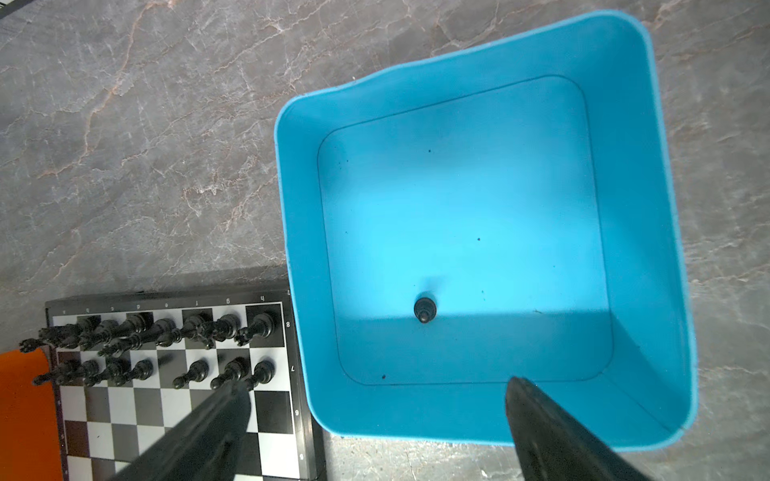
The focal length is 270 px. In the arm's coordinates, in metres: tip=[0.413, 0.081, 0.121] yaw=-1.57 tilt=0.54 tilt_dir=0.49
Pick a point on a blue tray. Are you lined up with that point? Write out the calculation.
Blue tray: at (646, 209)
Spot straight below the gripper: (412, 314)
Error right in the image ≈ 0.116 m
Error up in the image ≈ 0.064 m
Image right, in the arm's axes = (cos(yaw), sin(yaw)) = (cos(-1.57), sin(-1.57)) = (0.001, -1.000)
Image up, in the arm's axes = (-sin(yaw), cos(yaw)) = (1.000, 0.001)
Move = error right × image right + error up × image up = 0.116 × (0.001, -1.000) + 0.064 × (1.000, 0.001) = (0.064, -0.116) m
Target = tip + move = (0.413, 0.081) + (0.064, -0.116) = (0.477, -0.035) m
Distance to move = √(0.064² + (-0.116)²) = 0.132 m
Lined up (within 0.02 m)? 0.132 ≥ 0.02, so no
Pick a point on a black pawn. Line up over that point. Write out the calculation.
Black pawn: at (425, 309)
Spot straight below the gripper: (412, 314)
Error right in the image ≈ 0.011 m
Error up in the image ≈ 0.007 m
Image right, in the arm's axes = (cos(yaw), sin(yaw)) = (cos(-1.57), sin(-1.57)) = (0.001, -1.000)
Image up, in the arm's axes = (-sin(yaw), cos(yaw)) = (1.000, 0.001)
Move = error right × image right + error up × image up = 0.011 × (0.001, -1.000) + 0.007 × (1.000, 0.001) = (0.007, -0.011) m
Target = tip + move = (0.413, 0.081) + (0.007, -0.011) = (0.420, 0.070) m
Distance to move = √(0.007² + (-0.011)²) = 0.013 m
Already lined up (within 0.02 m)? 0.013 < 0.02, so yes
